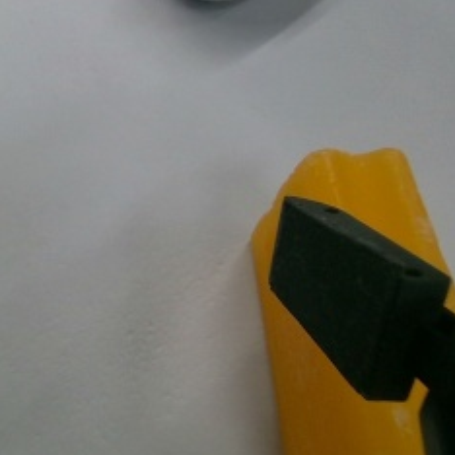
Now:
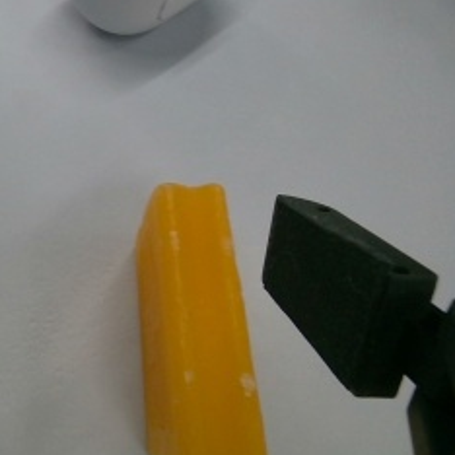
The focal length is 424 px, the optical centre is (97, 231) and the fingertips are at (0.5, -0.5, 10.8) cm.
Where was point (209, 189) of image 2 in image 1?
[383, 156]
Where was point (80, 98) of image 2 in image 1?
[173, 73]
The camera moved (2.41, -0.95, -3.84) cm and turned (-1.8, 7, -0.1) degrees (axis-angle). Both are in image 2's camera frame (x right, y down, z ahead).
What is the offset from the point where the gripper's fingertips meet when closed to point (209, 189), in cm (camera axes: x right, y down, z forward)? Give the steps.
Match in image 1: (383, 156)
Lens distortion: small
Corrected for the turn = (383, 156) rotated by (1.8, -7, 0.1) degrees = (315, 148)
Shift in x = 315 - 209 = 106 px
Pixels from centre = 315 - 97 = 218 px
Depth = (focal length * move right - pixels from centre * move ahead) / shift = (424 * 2.41 - 218 * (-3.84)) / 106 = (1021.84 - (-837.12)) / 106 = 1858.96 / 106 = 17.5 cm
Right of the camera = (x - centre x) * depth / focal length = (209 - 97) * 17.5 / 424 = 4.6 cm
Down from the camera = (y - centre y) * depth / focal length = (189 - 231) * 17.5 / 424 = -1.7 cm
From the fingertips = (right, down, depth) - fingertips = (4.6, -1.7, 17.5) - (0.5, -0.5, 10.8) = (4.1, -1.2, 6.7) cm
Between the fingers? no
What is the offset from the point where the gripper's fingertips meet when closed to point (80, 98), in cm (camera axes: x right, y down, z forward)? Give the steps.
Match in image 1: (173, 73)
Lens distortion: small
Corrected for the turn = (173, 73) rotated by (1.8, -7, 0.1) degrees = (121, 60)
Shift in x = 121 - 80 = 41 px
Pixels from centre = 121 - 97 = 24 px
Depth = (focal length * move right - pixels from centre * move ahead) / shift = (424 * 2.41 - 24 * (-3.84)) / 41 = (1021.84 - (-92.16)) / 41 = 1114 / 41 = 27.2 cm
Right of the camera = (x - centre x) * depth / focal length = (80 - 97) * 27.2 / 424 = -1.1 cm
Down from the camera = (y - centre y) * depth / focal length = (98 - 231) * 27.2 / 424 = -8.5 cm
From the fingertips = (right, down, depth) - fingertips = (-1.1, -8.5, 27.2) - (0.5, -0.5, 10.8) = (-1.6, -8.0, 16.4) cm
Between the fingers? no
